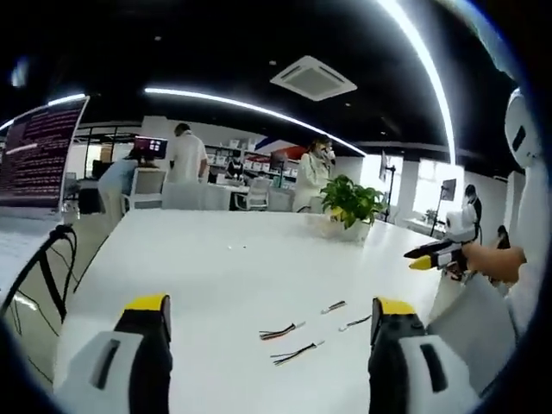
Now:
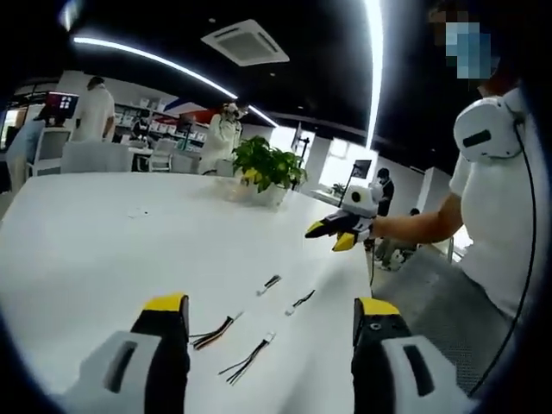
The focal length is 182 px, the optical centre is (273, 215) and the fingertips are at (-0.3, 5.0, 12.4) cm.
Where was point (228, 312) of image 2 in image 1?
[294, 321]
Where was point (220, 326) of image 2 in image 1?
[285, 328]
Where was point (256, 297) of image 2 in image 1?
[319, 315]
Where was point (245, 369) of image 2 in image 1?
[290, 359]
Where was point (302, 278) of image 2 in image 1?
[366, 304]
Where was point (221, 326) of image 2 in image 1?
[285, 328]
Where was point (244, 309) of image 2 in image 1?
[306, 321]
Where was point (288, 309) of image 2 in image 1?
[342, 326]
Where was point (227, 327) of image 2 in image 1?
[289, 330]
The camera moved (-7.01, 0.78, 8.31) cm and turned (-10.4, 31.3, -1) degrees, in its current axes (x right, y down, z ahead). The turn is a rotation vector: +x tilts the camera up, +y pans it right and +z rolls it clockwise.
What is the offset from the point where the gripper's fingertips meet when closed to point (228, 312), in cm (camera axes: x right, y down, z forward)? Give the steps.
Match in image 1: (294, 321)
Lens distortion: too large to triangulate
Depth by eye ≈ 22.1 cm
Right of the camera ≈ -6.2 cm
Down from the camera ≈ 13.4 cm
Offset = (right, down, depth) − fingertips = (-6.2, 13.4, 22.1) − (-0.3, 5.0, 12.4) = (-5.9, 8.4, 9.7) cm
Between the fingers? no
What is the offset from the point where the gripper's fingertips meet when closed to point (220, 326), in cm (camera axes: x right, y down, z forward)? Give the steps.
Match in image 1: (285, 328)
Lens distortion: too large to triangulate
Depth by eye ≈ 19.2 cm
Right of the camera ≈ -6.7 cm
Down from the camera ≈ 14.0 cm
Offset = (right, down, depth) − fingertips = (-6.7, 14.0, 19.2) − (-0.3, 5.0, 12.4) = (-6.4, 9.0, 6.8) cm
Between the fingers? no
